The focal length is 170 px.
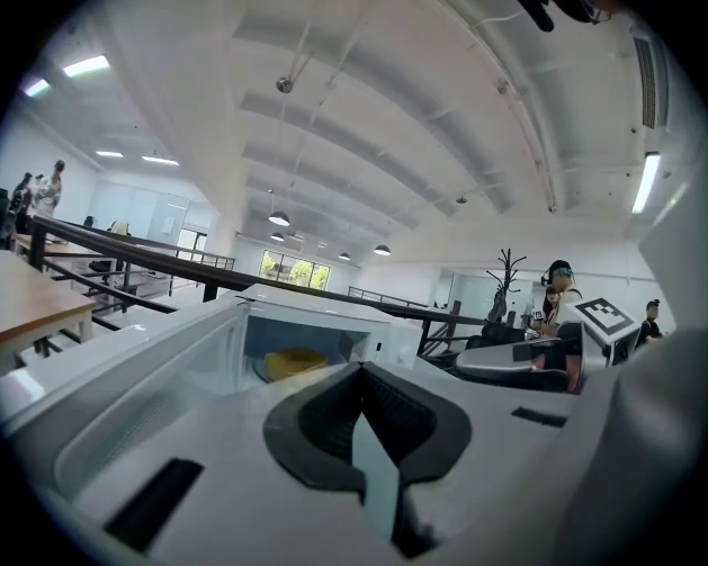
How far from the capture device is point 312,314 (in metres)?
0.351

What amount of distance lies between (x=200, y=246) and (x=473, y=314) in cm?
852.4

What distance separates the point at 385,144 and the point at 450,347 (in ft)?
16.894

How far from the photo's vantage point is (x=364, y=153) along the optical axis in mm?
3002

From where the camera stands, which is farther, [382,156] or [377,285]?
[377,285]

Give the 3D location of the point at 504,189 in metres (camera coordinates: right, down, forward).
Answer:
(3.253, -2.009, 2.649)

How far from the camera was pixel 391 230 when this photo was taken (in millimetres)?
6116

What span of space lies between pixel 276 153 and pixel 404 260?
16.078 ft

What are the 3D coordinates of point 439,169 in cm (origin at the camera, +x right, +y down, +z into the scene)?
(178.9, -238.5, 293.7)

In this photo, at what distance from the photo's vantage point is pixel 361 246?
253.56 inches

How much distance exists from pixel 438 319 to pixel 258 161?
4957 mm

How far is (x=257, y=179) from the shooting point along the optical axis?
4.288 metres

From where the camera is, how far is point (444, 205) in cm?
413.4

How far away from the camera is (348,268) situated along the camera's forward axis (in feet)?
20.693

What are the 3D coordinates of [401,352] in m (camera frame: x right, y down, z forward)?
(0.126, 0.188, 0.430)

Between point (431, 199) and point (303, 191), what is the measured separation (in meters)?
3.729

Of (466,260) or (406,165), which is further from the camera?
(466,260)

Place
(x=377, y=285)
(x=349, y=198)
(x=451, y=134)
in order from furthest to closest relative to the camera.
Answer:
(x=377, y=285) → (x=349, y=198) → (x=451, y=134)

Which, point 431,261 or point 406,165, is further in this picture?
point 431,261

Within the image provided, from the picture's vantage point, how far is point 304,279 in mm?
5898

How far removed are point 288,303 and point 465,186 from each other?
441.8 centimetres

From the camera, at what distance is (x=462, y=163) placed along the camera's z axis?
230.6cm

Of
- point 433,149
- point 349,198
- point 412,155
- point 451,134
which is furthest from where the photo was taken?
point 349,198
